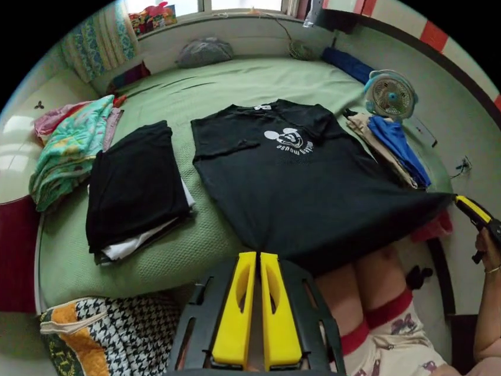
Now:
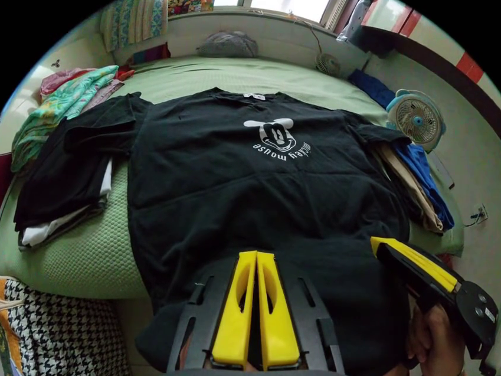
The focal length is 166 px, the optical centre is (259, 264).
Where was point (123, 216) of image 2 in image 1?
[213, 218]
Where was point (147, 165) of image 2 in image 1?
[215, 182]
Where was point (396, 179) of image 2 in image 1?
[379, 156]
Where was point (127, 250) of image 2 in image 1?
[223, 239]
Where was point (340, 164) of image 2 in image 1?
[338, 158]
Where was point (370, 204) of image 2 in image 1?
[362, 182]
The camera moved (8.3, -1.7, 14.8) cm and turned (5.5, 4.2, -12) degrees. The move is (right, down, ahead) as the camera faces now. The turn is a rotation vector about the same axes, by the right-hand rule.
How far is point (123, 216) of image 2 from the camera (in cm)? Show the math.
Same point in image 1: (213, 218)
Lens distortion: too large to triangulate
Estimated depth ~ 17.2 cm
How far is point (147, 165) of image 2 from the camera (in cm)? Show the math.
Same point in image 1: (215, 182)
Lens distortion: too large to triangulate
Estimated depth ~ 18.4 cm
